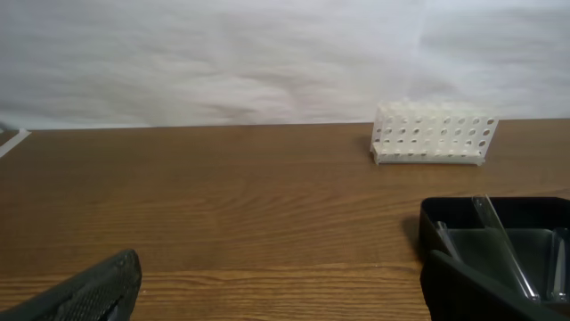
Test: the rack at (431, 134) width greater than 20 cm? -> nope
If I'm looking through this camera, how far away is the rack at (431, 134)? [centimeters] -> 46.0 cm
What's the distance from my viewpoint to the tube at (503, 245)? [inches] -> 12.7 in
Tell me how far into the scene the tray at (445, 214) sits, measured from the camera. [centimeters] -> 33.9 cm
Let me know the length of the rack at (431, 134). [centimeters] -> 19.0 cm
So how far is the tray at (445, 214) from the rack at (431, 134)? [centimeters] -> 16.8 cm
